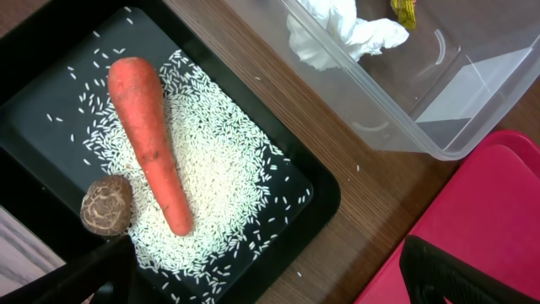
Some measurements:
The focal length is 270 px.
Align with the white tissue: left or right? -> Right
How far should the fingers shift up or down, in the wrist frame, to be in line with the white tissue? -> Up 5.9 centimeters
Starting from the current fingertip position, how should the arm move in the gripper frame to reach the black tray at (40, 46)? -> Left 18.5 centimeters / up 5.4 centimeters / forward 16.2 centimeters
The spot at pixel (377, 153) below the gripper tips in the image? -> No
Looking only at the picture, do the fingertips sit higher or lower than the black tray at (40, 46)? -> Lower
